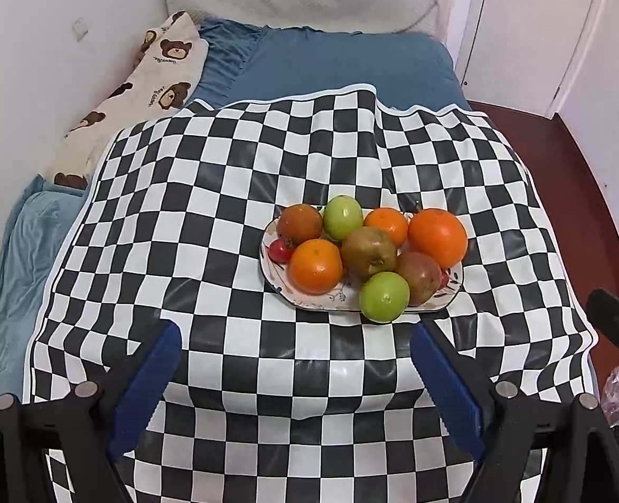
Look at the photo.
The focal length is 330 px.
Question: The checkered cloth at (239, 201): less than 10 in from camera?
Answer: no

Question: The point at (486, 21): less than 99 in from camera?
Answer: yes

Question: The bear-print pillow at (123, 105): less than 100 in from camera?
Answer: yes

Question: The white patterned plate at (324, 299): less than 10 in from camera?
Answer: no

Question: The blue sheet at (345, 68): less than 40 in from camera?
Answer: no

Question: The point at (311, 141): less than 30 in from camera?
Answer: yes

